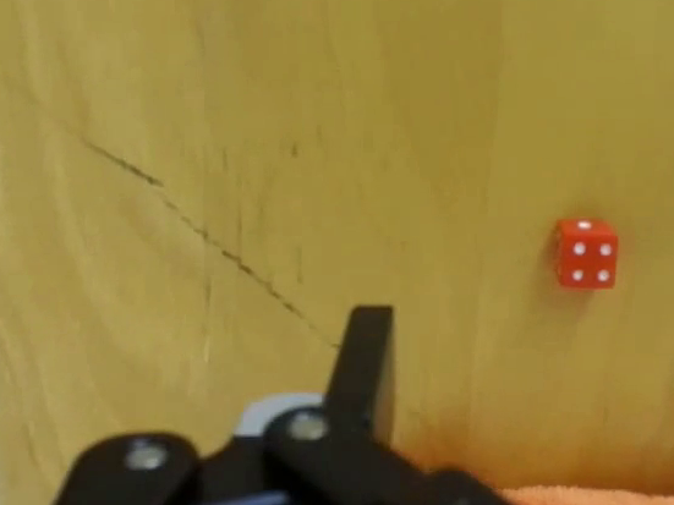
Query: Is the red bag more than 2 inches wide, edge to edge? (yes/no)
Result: I don't see a red bag.
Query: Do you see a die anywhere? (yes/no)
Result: Yes.
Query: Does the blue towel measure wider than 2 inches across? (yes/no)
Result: I can't find the blue towel in this picture.
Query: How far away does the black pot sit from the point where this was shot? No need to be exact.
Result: I can't answer that: there isn't a black pot in the photo.
